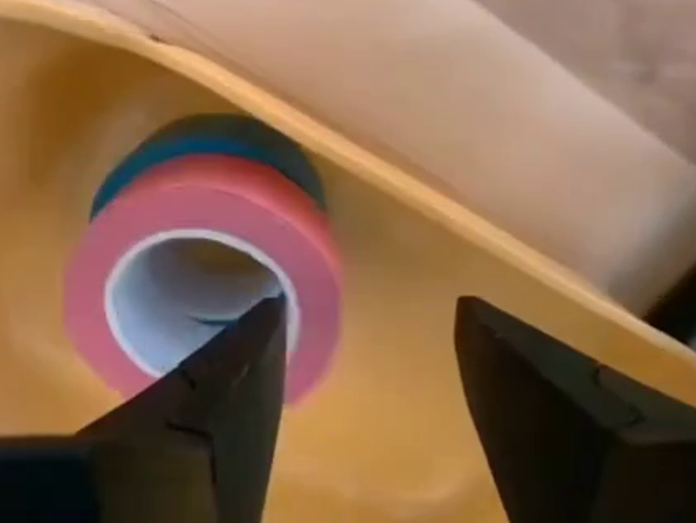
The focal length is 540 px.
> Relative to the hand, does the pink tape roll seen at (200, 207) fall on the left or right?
left
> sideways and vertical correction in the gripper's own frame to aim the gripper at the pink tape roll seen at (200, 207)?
left: 0.036 m, up: 0.021 m
